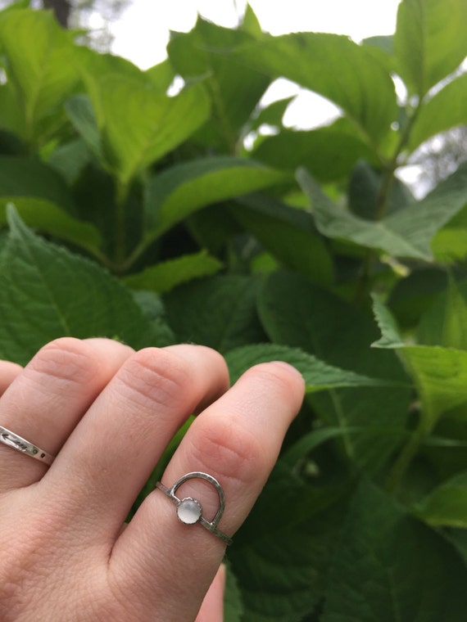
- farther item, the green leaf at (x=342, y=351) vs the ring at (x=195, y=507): the green leaf
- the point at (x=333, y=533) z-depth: 229mm
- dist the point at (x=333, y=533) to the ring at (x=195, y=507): 78mm
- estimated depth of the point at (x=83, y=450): 170mm
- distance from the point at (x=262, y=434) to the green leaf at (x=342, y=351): 88mm
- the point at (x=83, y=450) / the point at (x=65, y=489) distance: 9mm
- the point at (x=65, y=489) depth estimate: 168mm
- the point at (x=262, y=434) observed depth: 170mm
